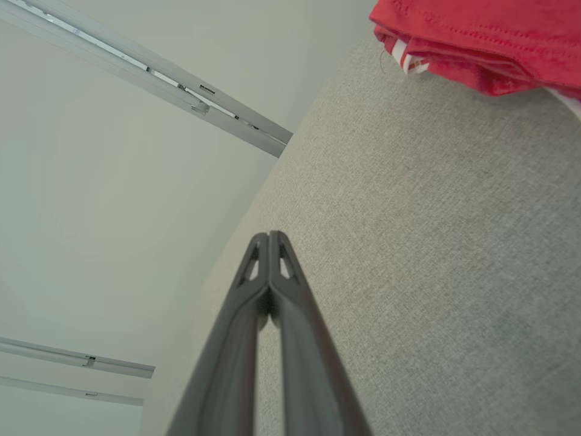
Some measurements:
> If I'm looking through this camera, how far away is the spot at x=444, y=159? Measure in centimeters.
19.9 centimeters.
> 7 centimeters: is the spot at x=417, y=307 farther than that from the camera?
Yes.
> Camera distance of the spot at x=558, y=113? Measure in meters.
0.156 meters.
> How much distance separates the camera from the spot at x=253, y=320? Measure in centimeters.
7.3 centimeters.
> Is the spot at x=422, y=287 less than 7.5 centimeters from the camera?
No.
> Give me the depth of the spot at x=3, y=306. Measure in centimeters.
81.8 centimeters.
